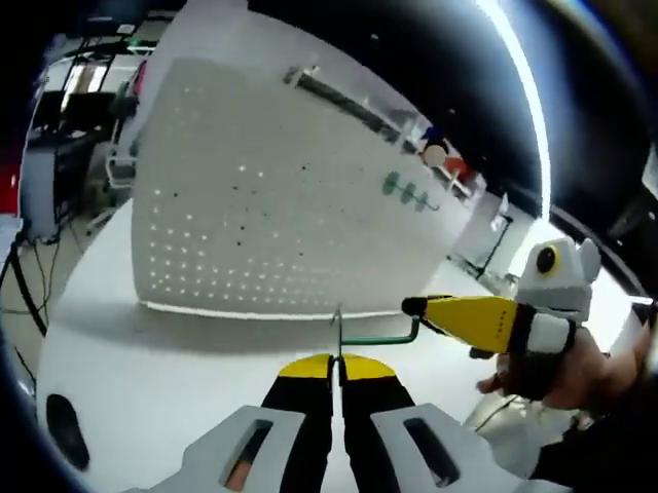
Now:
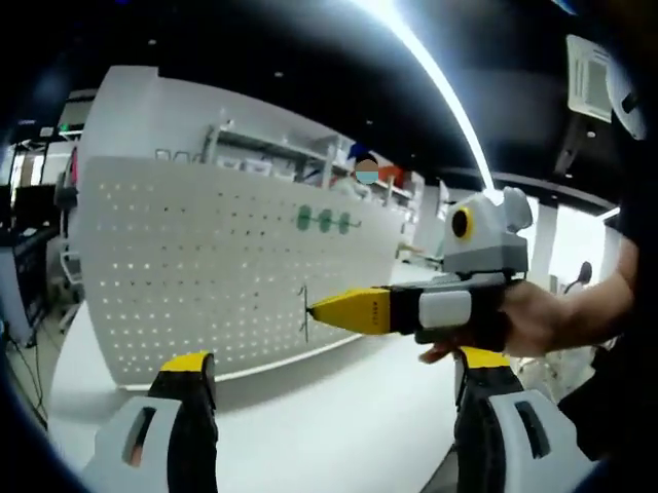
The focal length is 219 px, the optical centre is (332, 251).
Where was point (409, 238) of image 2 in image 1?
[457, 235]
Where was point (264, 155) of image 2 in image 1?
[341, 109]
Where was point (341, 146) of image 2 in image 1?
[419, 124]
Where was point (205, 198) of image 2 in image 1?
[297, 130]
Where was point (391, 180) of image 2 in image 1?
[456, 173]
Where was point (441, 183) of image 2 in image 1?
[505, 196]
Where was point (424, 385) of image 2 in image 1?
[430, 386]
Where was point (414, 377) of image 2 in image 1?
[425, 375]
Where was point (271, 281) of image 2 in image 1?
[335, 235]
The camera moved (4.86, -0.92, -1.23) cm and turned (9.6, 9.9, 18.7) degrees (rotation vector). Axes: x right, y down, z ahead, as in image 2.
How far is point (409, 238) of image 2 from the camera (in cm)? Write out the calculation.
Match in image 1: (457, 235)
Lens distortion: too large to triangulate
Depth: about 496.9 cm
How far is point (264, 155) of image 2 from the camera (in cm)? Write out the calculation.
Match in image 1: (341, 109)
Lens distortion: too large to triangulate
Depth: about 262.0 cm
